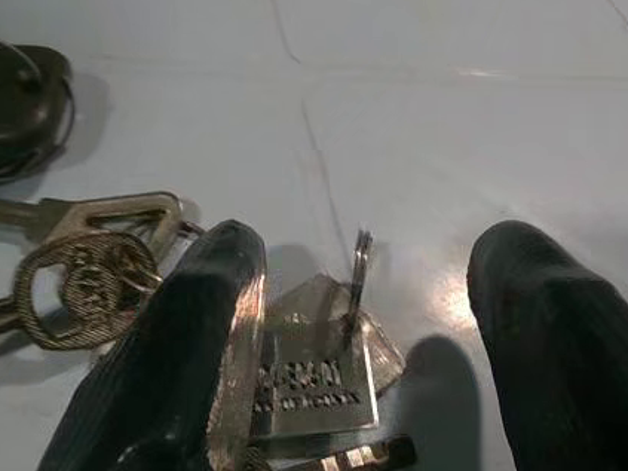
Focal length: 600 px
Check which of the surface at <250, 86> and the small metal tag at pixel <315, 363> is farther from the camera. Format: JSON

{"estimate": "surface at <250, 86>"}

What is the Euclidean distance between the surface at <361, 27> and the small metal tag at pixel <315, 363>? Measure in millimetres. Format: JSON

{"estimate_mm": 98}

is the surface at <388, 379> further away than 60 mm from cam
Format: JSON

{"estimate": true}

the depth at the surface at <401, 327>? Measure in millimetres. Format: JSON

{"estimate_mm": 112}

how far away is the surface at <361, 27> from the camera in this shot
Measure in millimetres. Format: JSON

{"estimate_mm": 162}

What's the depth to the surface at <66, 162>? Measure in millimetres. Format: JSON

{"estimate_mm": 124}

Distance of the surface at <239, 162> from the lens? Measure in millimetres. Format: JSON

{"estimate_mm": 130}

